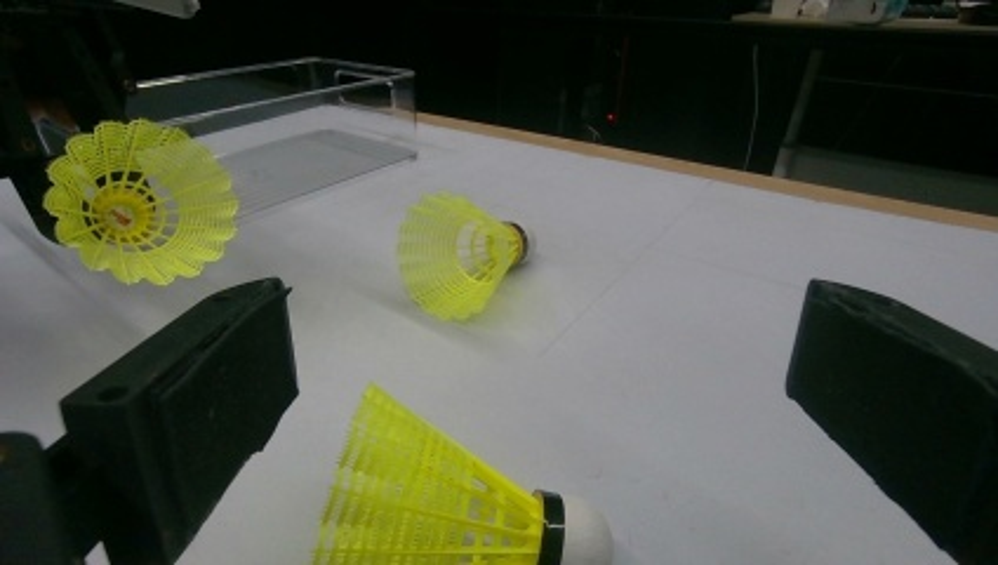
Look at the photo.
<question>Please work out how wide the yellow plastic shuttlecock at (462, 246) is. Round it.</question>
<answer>About 6 cm.</answer>
